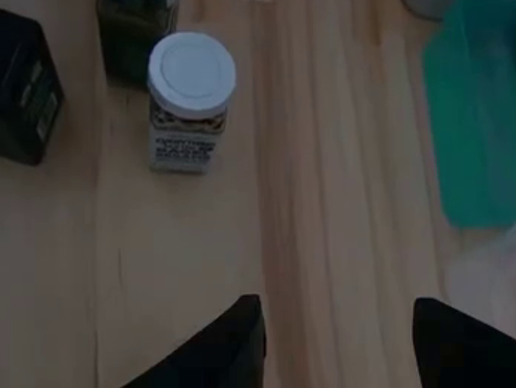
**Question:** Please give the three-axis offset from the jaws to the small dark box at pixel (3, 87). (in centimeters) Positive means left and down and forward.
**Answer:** +16.0, -3.9, +15.8

